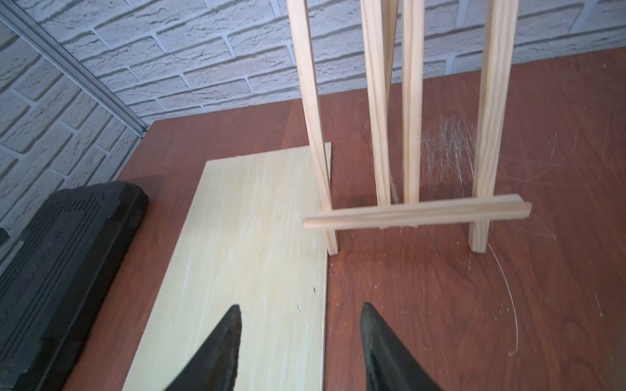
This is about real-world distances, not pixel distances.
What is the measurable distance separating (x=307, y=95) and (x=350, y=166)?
206mm

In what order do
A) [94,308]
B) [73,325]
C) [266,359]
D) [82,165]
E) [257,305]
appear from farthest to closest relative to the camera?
[82,165] > [94,308] > [73,325] > [257,305] > [266,359]

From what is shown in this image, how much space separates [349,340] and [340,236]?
5.01 inches

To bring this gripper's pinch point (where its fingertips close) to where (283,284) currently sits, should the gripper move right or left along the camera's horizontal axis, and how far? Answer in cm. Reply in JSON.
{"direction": "left", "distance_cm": 3.0}

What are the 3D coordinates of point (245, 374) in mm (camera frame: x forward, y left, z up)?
(287, 75, -222)

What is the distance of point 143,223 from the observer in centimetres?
49.1

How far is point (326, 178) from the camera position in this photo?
26.2 centimetres

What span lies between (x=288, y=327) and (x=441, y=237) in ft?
0.780

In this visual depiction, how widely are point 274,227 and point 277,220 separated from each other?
13mm

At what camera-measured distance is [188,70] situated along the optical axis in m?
0.548

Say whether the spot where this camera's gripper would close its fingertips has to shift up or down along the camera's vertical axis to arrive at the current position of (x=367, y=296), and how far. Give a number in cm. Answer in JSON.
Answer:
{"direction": "down", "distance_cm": 7.7}

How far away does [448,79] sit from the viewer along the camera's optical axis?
432 millimetres

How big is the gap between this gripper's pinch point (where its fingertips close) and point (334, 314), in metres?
0.223

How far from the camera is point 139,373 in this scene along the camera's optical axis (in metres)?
0.330

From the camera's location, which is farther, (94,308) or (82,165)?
(82,165)

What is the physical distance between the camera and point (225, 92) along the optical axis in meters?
0.579

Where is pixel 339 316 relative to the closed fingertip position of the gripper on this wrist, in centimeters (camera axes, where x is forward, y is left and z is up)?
(19.2, -4.7, -10.0)

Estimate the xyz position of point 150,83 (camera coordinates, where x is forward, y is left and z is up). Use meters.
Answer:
(0.611, 0.425, 0.283)

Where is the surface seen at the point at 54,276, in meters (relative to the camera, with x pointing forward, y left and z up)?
(0.386, 0.438, -0.138)

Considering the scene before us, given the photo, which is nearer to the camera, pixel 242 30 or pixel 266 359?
pixel 266 359

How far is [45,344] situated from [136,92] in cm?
59.0

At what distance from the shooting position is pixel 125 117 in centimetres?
71.3

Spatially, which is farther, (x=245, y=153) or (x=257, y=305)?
(x=245, y=153)

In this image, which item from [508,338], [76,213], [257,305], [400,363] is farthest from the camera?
[76,213]

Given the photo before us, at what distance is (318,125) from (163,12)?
462 mm

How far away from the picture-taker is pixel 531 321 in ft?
0.762

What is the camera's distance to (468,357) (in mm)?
233
